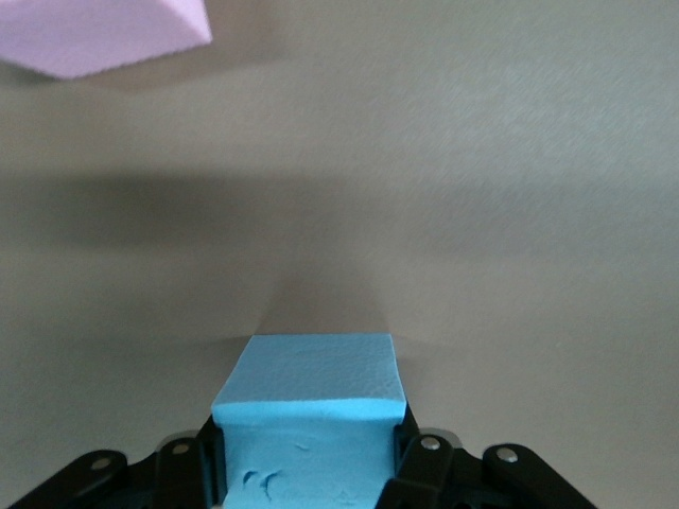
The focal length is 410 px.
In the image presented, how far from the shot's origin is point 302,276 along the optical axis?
17.0cm

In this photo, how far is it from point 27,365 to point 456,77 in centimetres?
22.0

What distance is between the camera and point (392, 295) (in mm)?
171

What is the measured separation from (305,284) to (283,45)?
0.093m

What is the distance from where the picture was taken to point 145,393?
0.184 m

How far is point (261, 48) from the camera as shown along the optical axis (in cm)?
15.2

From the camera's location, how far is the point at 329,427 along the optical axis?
4.71 inches

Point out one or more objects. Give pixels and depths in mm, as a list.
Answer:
- light blue block (310, 419): 119 mm

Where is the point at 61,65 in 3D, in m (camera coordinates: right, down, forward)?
(-0.097, -0.066, 0.140)

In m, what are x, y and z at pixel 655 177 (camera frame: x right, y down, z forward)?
(0.122, -0.031, 0.158)

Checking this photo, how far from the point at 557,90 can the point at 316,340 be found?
134mm

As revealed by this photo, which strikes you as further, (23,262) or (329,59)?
(23,262)

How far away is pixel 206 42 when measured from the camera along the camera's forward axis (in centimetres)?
15.1

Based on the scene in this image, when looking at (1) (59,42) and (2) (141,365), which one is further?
(2) (141,365)

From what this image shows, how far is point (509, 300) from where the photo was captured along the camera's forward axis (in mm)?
171

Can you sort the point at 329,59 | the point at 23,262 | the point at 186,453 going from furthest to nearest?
the point at 23,262 > the point at 329,59 > the point at 186,453

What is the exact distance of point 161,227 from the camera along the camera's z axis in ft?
0.550

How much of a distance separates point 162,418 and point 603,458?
7.92 inches
